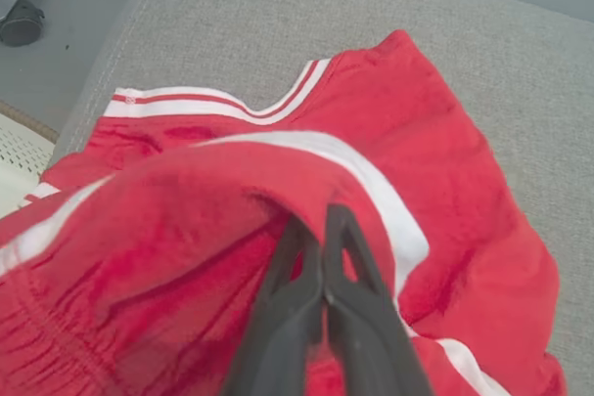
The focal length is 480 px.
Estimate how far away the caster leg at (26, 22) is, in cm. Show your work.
Physical span ≈ 7.2 cm
Edges: (4, 45), (40, 9)
Apparent span = √((40 − 4)² + (45 − 9)²) = 51 px
Distance from the camera = focal length × physical span / apparent span = 480 × 7.2 / 51 = 67.8 cm
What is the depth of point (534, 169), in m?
0.288
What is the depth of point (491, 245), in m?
0.216
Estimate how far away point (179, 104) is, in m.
0.248
